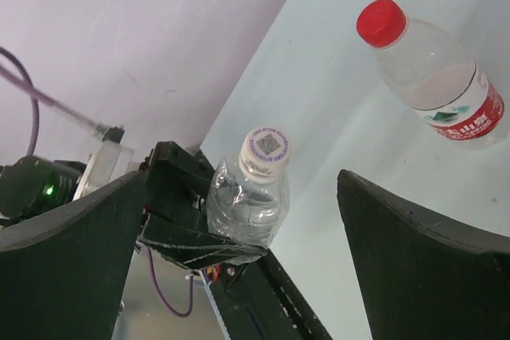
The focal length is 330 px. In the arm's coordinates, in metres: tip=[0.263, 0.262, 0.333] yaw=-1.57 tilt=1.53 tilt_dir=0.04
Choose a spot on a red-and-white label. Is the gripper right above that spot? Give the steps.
Red-and-white label: pixel (474, 112)
Where the gripper would land: (482, 283)
Error right in the image ~ 0.072 m (measured in the arm's xy plane; from this camera angle, the point appears left of the landing spot)
Error up in the image ~ 0.118 m
Image right, in the arm's axes = (cos(yaw), sin(yaw)) = (cos(-1.57), sin(-1.57)) = (0.001, -1.000)
Image up, in the arm's axes = (-sin(yaw), cos(yaw)) = (1.000, 0.001)
Move = error right * image right + error up * image up = 0.072 * (0.001, -1.000) + 0.118 * (1.000, 0.001) = (0.118, -0.072) m
Goal = tip + move = (0.263, 0.262) + (0.118, -0.072) = (0.381, 0.190) m
Length of the move = sqrt(0.118**2 + (-0.072)**2) = 0.138 m
Lined up (within 0.02 m)? 0.138 >= 0.02, so no
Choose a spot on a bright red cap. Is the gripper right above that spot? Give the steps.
Bright red cap: pixel (381, 24)
Where the gripper would land: (482, 283)
Error right in the image ~ 0.060 m (measured in the arm's xy plane; from this camera angle, the point appears left of the landing spot)
Error up in the image ~ 0.128 m
Image right, in the arm's axes = (cos(yaw), sin(yaw)) = (cos(-1.57), sin(-1.57)) = (0.001, -1.000)
Image up, in the arm's axes = (-sin(yaw), cos(yaw)) = (1.000, 0.001)
Move = error right * image right + error up * image up = 0.060 * (0.001, -1.000) + 0.128 * (1.000, 0.001) = (0.128, -0.060) m
Goal = tip + move = (0.263, 0.262) + (0.128, -0.060) = (0.391, 0.202) m
Length of the move = sqrt(0.128**2 + (-0.060)**2) = 0.141 m
Lined up (within 0.02 m)? 0.141 >= 0.02, so no
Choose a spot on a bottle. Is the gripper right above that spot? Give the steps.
Bottle: pixel (426, 68)
Where the gripper would land: (482, 283)
Error right in the image ~ 0.065 m (measured in the arm's xy plane; from this camera angle, the point appears left of the landing spot)
Error up in the image ~ 0.120 m
Image right, in the arm's axes = (cos(yaw), sin(yaw)) = (cos(-1.57), sin(-1.57)) = (0.001, -1.000)
Image up, in the arm's axes = (-sin(yaw), cos(yaw)) = (1.000, 0.001)
Move = error right * image right + error up * image up = 0.065 * (0.001, -1.000) + 0.120 * (1.000, 0.001) = (0.120, -0.065) m
Goal = tip + move = (0.263, 0.262) + (0.120, -0.065) = (0.383, 0.197) m
Length of the move = sqrt(0.120**2 + (-0.065)**2) = 0.136 m
Lined up (within 0.02 m)? 0.136 >= 0.02, so no
